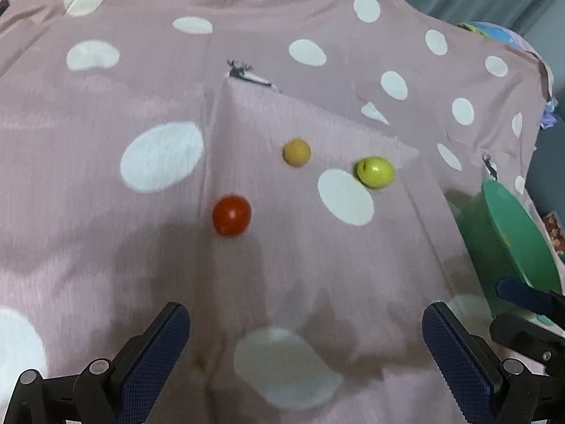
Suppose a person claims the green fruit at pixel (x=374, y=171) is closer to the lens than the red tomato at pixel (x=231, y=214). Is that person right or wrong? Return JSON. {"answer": "wrong"}
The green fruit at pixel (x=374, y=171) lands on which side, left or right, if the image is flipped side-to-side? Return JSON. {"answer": "left"}
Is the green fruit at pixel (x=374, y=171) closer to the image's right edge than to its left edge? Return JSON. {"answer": "yes"}
